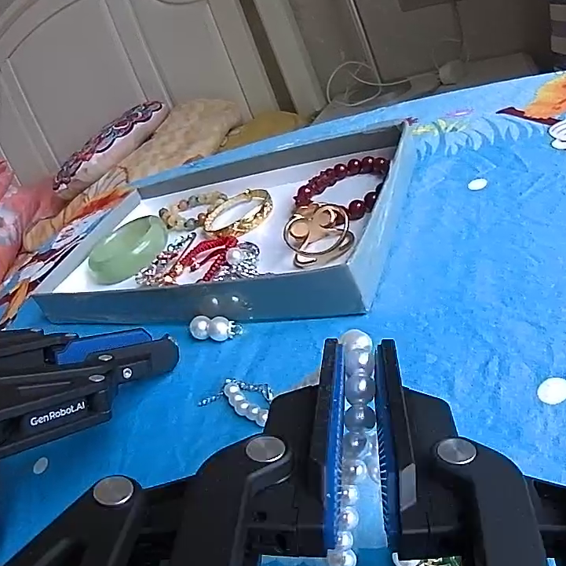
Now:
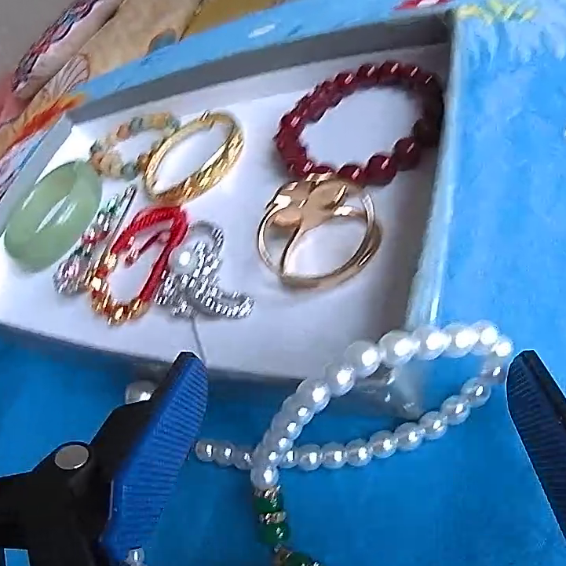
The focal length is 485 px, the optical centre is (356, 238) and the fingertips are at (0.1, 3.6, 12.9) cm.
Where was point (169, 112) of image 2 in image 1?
[219, 191]
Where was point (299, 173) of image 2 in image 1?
[307, 209]
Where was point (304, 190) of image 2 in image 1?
[311, 213]
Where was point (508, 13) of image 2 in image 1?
[449, 128]
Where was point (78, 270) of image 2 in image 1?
[155, 272]
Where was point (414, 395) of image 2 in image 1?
[363, 291]
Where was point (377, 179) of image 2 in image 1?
[355, 215]
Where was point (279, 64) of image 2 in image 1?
[295, 161]
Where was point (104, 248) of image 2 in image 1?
[175, 261]
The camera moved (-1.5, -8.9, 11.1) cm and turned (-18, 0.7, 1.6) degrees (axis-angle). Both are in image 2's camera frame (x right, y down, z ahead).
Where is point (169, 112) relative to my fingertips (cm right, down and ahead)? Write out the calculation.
Same point in image 1: (219, 191)
Lens distortion: too large to triangulate
Estimated depth ≈ 27.9 cm
Right of the camera ≈ -11.6 cm
Down from the camera ≈ -7.8 cm
Offset = (right, down, depth) - fingertips = (-11.6, -7.8, 27.9) - (0.1, 3.6, 12.9) = (-11.7, -11.4, 15.0) cm
Would closing now pinch that exact spot? no
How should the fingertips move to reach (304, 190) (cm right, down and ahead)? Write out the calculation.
Same point in image 1: (311, 213)
Lens distortion: small
Without the rotation = (311, 213) rotated by (18, -0.7, -1.6) degrees = (299, 54)
Disparity in y = 54 - 190 = -136 px
Pixels from centre = 54 - 238 = -184 px
Depth = (focal length · move down - pixels from centre · move ahead) / disparity = (485 · (-8.9) - (-184) · 11.1) / (-136) = (-4316.5 - (-2042.4)) / (-136) = -2274.1 / (-136) = 16.7 cm
Right of the camera = (x - centre x) · depth / focal length = (304 - 356) · 16.7 / 485 = -1.8 cm
Down from the camera = (y - centre y) · depth / focal length = (190 - 238) · 16.7 / 485 = -1.7 cm
Offset = (right, down, depth) - fingertips = (-1.8, -1.7, 16.7) - (0.1, 3.6, 12.9) = (-1.9, -5.3, 3.8) cm
Would closing now pinch that exact spot? no
